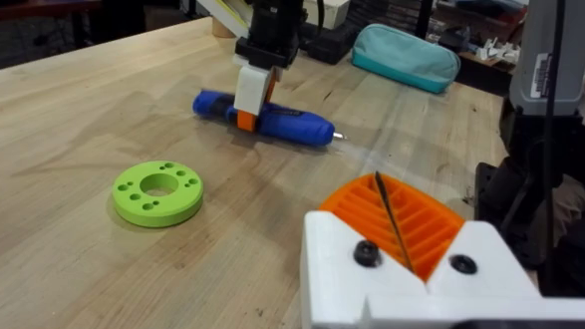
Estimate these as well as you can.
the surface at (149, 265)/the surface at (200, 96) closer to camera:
surface at (149, 265)
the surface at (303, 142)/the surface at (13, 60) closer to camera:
surface at (303, 142)
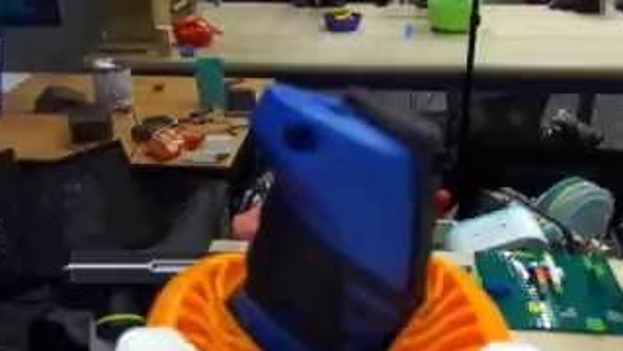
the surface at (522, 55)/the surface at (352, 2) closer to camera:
surface at (522, 55)
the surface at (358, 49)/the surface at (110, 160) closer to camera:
surface at (110, 160)
